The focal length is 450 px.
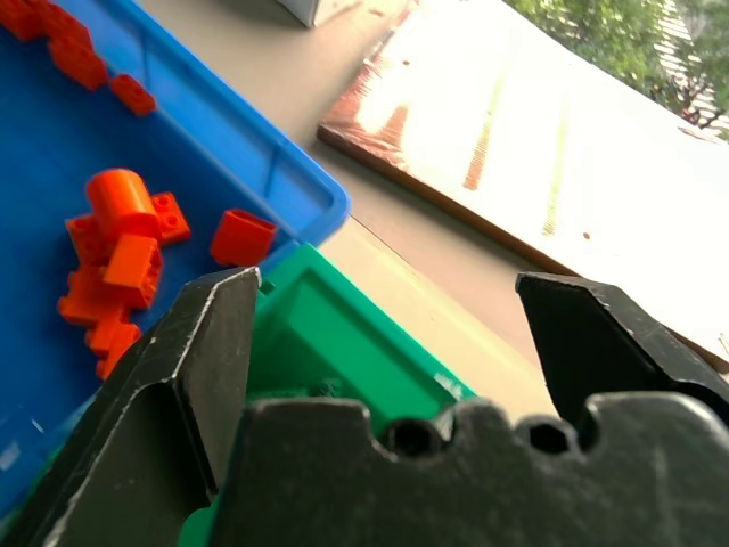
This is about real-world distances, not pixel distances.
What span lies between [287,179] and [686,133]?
0.458 meters

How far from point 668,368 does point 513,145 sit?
0.349 meters

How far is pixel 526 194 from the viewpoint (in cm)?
35.1

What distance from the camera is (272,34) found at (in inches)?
14.92

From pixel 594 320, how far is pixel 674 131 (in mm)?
525

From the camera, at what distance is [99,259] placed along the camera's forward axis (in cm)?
22.8

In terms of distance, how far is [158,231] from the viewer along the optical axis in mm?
239

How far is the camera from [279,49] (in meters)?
0.371

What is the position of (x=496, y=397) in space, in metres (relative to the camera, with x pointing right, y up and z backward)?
(0.085, -0.077, -0.278)

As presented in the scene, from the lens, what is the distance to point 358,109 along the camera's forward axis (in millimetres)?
337

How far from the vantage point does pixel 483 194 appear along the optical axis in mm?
335

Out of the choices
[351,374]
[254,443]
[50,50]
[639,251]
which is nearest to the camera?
[254,443]

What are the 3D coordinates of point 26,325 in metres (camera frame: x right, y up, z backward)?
(-0.157, -0.025, -0.210)

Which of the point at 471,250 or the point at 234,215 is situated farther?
the point at 471,250

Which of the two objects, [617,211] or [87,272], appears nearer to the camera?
[87,272]

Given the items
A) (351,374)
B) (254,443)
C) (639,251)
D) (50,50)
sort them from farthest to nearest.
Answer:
(639,251), (50,50), (351,374), (254,443)

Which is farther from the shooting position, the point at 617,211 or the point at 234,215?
the point at 617,211

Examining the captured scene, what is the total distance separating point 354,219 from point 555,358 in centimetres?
23.3

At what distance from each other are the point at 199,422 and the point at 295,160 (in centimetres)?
21.2

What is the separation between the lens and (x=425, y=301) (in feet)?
0.981

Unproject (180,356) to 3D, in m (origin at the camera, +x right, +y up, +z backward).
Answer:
(-0.025, -0.012, -0.062)

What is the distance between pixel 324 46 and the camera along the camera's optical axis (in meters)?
0.389

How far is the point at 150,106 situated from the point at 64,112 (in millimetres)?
51
